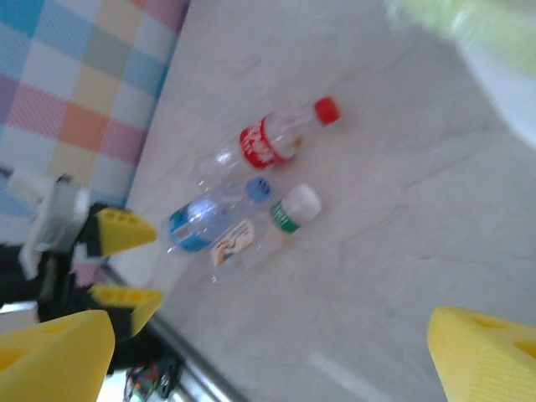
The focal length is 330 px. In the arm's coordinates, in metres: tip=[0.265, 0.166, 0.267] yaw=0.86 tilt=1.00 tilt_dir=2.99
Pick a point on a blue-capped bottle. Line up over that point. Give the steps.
Blue-capped bottle: at (199, 222)
Spot straight below the gripper: (458, 318)
Offset right in the picture ≈ -0.294 m
Offset up in the picture ≈ 0.130 m
Picture right, in the arm's axes = (cos(yaw), sin(yaw)) = (cos(0.86), sin(0.86)) = (0.652, 0.758)
Picture up, in the arm's axes = (-sin(yaw), cos(yaw)) = (-0.758, 0.652)
Move = offset right × picture right + offset up × picture up = -0.294 × (0.652, 0.758) + 0.130 × (-0.758, 0.652) = (-0.290, -0.138) m
New position = tip + move = (0.265, 0.166) + (-0.290, -0.138) = (-0.025, 0.028) m
Distance to move = √((-0.290)² + (-0.138)²) = 0.321 m
Already lined up (within 0.02 m)? 0.321 ≥ 0.02, so no
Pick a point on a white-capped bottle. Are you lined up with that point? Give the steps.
White-capped bottle: at (261, 234)
Spot straight below the gripper: (458, 318)
Offset right in the picture ≈ -0.198 m
Offset up in the picture ≈ 0.101 m
Picture right, in the arm's axes = (cos(yaw), sin(yaw)) = (cos(0.86), sin(0.86)) = (0.652, 0.758)
Picture up, in the arm's axes = (-sin(yaw), cos(yaw)) = (-0.758, 0.652)
Move = offset right × picture right + offset up × picture up = -0.198 × (0.652, 0.758) + 0.101 × (-0.758, 0.652) = (-0.206, -0.084) m
New position = tip + move = (0.265, 0.166) + (-0.206, -0.084) = (0.059, 0.082) m
Distance to move = √((-0.206)² + (-0.084)²) = 0.222 m
Lined up (within 0.02 m)? 0.222 ≥ 0.02, so no
